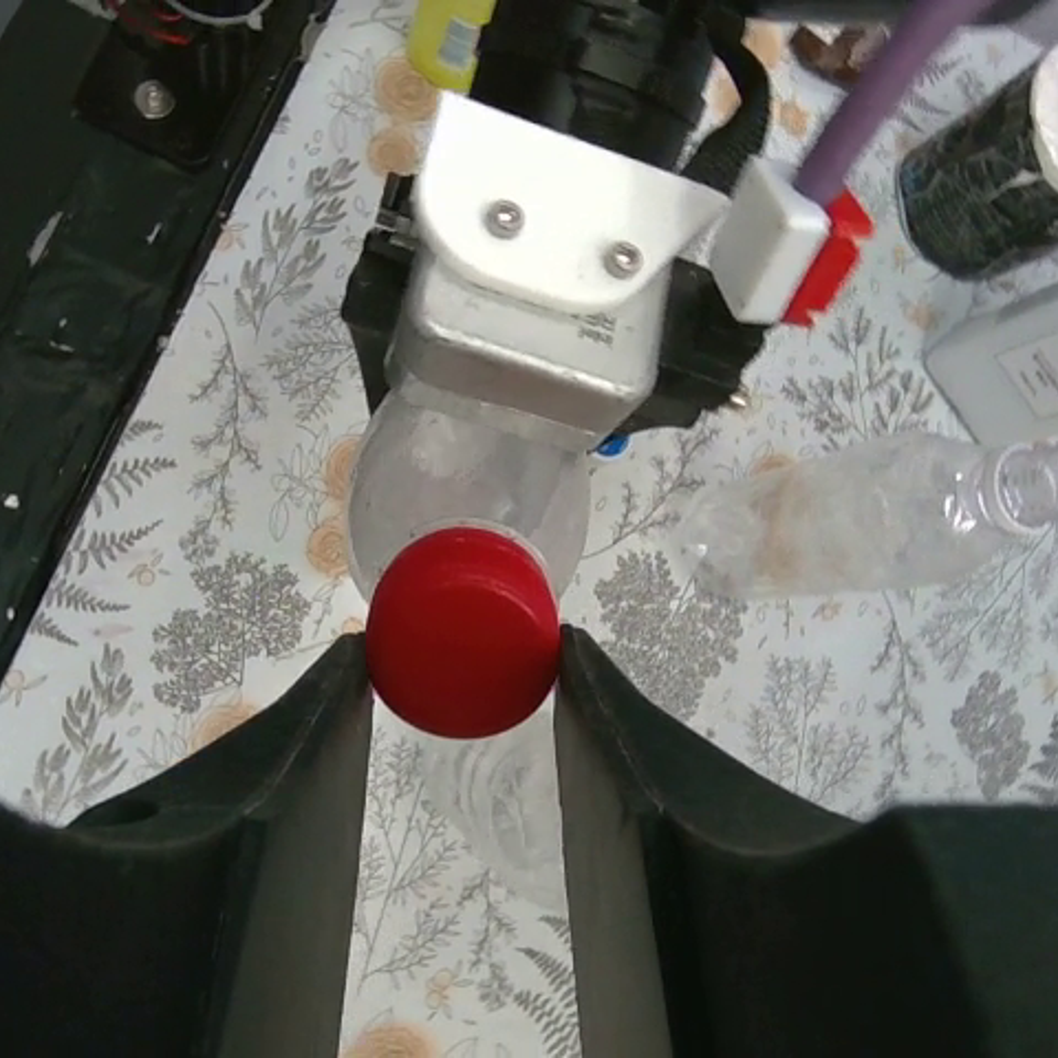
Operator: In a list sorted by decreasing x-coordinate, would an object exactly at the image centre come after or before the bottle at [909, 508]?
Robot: after
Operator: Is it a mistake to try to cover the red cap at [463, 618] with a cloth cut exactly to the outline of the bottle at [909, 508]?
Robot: no
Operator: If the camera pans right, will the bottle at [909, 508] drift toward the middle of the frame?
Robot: yes
